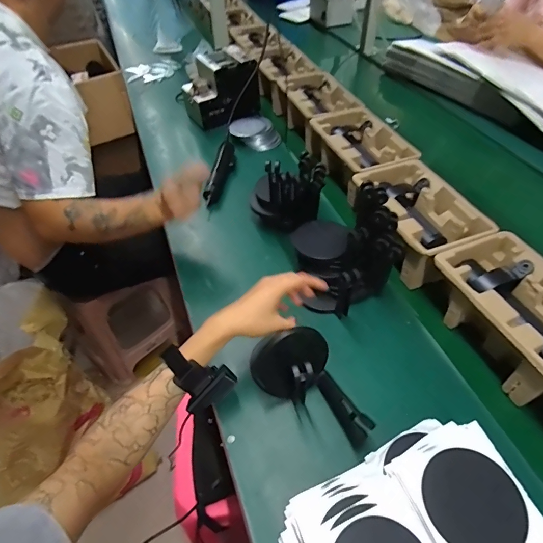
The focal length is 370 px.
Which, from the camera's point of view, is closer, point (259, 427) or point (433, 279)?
point (259, 427)

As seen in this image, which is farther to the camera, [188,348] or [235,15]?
[235,15]

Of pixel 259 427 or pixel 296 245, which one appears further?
pixel 296 245

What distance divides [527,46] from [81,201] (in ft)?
4.239

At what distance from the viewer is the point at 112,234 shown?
68.8cm

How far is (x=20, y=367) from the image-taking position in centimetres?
73.1

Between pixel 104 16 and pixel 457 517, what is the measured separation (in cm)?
232.2

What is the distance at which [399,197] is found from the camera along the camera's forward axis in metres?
0.686

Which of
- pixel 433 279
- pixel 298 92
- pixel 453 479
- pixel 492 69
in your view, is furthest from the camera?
pixel 492 69

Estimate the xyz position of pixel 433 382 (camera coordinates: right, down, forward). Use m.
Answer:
(0.233, 0.160, 0.535)

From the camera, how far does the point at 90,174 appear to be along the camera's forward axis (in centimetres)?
70.7

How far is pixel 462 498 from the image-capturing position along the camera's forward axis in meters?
0.369

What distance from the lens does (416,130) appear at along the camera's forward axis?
1.250 meters

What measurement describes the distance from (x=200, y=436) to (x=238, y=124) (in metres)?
0.748

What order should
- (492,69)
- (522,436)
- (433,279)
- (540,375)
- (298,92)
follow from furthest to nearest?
(492,69) → (298,92) → (433,279) → (522,436) → (540,375)

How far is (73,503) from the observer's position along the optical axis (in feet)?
1.115

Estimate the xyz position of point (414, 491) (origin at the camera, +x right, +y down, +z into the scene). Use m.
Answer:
(0.146, 0.224, 0.379)

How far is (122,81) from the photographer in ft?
3.940

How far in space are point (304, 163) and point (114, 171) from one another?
84.6cm

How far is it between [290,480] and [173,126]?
3.082ft

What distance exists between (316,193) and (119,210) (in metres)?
0.360

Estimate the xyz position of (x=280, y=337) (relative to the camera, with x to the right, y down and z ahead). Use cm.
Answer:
(1.1, 8.4, 47.1)

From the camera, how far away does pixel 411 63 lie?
1111 mm
